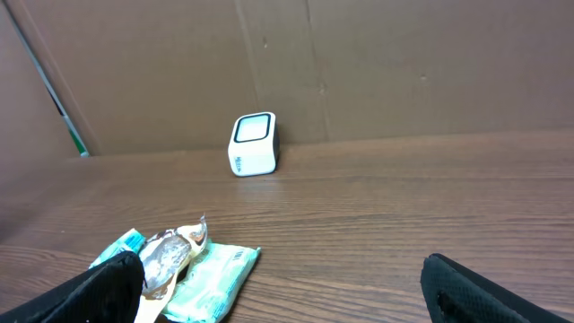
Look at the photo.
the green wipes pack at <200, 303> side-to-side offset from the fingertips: left by 8.2 centimetres
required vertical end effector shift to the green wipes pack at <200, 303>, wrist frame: down by 17.1 centimetres
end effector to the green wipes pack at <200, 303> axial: 12.5 centimetres
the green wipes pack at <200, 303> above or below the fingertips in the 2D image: below
